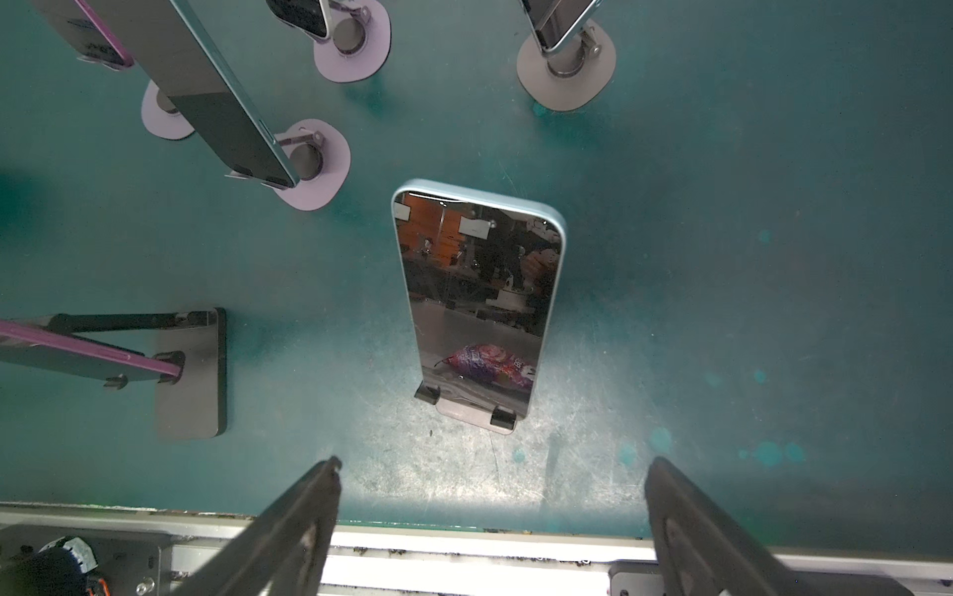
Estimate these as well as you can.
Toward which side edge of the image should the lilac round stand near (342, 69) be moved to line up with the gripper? right
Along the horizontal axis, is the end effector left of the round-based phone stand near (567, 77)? yep
